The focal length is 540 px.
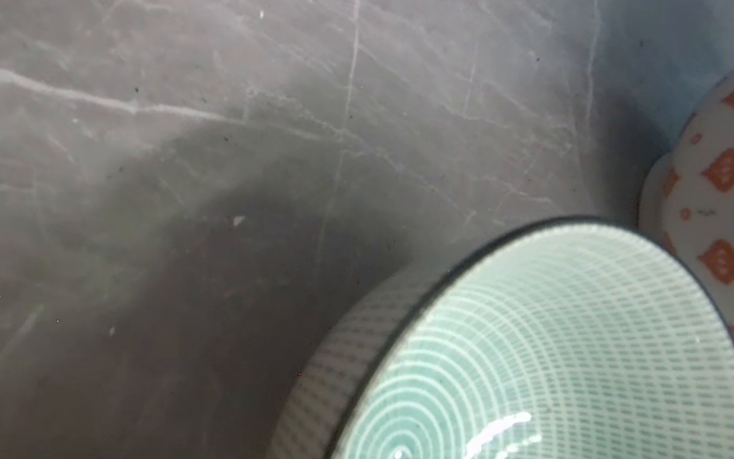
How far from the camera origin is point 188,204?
11.7cm

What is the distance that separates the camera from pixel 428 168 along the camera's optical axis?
0.157m

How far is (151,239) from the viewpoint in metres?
0.112

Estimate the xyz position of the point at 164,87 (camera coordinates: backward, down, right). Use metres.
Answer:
(-0.112, -0.030, -0.045)

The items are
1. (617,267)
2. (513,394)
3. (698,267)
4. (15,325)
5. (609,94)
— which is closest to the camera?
(15,325)

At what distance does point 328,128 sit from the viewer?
13.7 centimetres

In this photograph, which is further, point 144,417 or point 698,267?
point 698,267

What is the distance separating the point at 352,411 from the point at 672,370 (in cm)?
8.9

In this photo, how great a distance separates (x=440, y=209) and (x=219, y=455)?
85 millimetres

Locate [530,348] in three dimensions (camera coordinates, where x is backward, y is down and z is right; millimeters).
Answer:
(-140, 26, 37)

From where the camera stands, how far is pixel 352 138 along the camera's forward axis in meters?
0.141

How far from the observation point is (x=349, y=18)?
0.139m

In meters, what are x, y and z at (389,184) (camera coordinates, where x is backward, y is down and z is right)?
(-0.149, -0.012, 0.005)

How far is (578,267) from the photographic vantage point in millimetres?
117

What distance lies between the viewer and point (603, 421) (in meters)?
0.144

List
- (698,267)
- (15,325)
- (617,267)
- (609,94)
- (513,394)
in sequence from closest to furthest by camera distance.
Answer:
(15,325) < (617,267) < (513,394) < (698,267) < (609,94)

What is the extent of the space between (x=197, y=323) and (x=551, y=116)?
0.422 feet

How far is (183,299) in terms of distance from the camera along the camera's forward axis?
117mm

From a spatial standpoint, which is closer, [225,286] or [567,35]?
[225,286]

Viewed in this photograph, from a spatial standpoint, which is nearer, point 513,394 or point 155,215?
point 155,215

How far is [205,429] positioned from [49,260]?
1.99 inches

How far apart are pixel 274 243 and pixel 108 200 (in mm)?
41

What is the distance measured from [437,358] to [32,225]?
0.095 m
